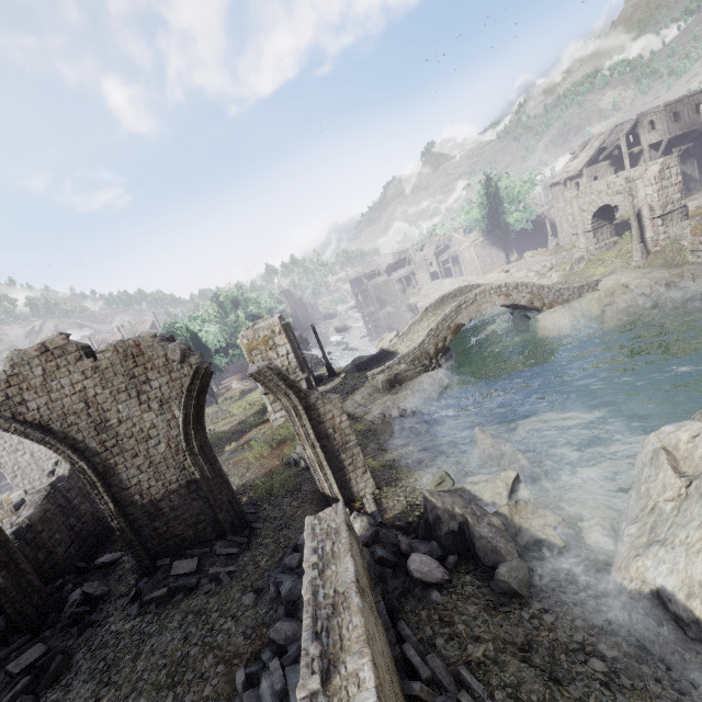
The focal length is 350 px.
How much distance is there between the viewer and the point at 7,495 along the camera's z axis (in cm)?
1833

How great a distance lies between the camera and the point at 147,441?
1016cm

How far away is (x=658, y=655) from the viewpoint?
5.87 meters

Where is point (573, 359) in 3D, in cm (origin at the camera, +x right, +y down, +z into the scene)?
(1327, 49, 2097)

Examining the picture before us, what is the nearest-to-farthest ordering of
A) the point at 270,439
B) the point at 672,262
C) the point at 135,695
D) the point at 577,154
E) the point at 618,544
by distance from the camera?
the point at 135,695 → the point at 618,544 → the point at 270,439 → the point at 672,262 → the point at 577,154

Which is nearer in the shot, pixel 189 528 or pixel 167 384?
pixel 167 384

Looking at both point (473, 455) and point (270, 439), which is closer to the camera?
point (473, 455)

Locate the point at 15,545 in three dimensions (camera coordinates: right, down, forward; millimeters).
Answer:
(-10837, 6297, 11352)

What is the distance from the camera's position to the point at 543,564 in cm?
830

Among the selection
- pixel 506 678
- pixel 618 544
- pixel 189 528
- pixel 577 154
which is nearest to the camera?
pixel 506 678

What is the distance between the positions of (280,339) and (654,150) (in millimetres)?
42576

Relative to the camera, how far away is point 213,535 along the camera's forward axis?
36.0ft

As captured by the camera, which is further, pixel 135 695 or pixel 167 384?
pixel 167 384

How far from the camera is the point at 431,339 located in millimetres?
25109

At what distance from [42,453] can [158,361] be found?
28.3 metres

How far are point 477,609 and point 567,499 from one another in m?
5.73

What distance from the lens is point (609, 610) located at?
22.5ft

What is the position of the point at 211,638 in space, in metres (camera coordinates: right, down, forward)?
(-3.10, 6.39, 7.79)

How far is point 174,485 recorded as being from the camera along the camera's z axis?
34.5 feet

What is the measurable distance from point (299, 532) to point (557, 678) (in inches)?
281

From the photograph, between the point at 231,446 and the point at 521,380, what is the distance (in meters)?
17.5

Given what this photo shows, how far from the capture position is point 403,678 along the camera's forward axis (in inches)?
228

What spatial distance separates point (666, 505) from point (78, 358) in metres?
14.7
